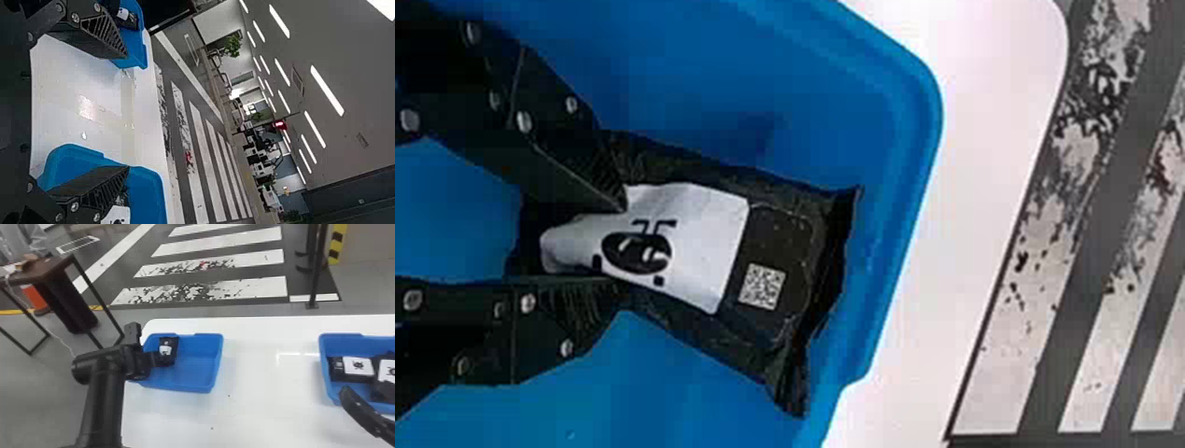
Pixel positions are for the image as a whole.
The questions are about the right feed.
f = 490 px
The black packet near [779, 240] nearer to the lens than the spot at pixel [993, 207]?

Yes.

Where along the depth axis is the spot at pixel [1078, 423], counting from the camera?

Approximately 218.2 cm.

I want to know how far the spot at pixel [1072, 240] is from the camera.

Approximately 183.0 cm.

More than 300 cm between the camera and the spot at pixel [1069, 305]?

No.

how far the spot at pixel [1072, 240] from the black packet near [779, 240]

Approximately 194.8 cm.

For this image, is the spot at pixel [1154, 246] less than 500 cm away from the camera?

Yes.

